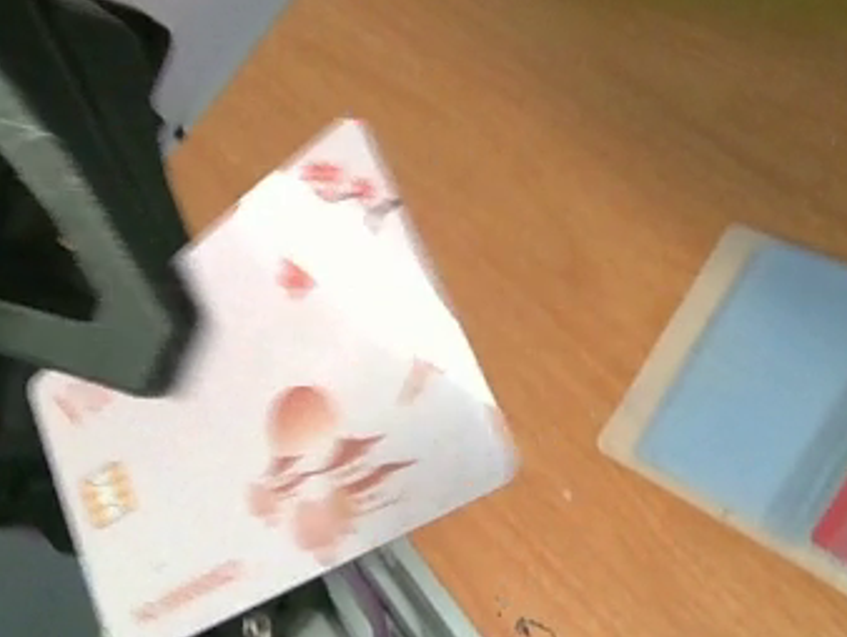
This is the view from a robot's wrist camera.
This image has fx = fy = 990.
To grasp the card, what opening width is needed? 5.3 cm.
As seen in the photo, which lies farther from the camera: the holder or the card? The holder.
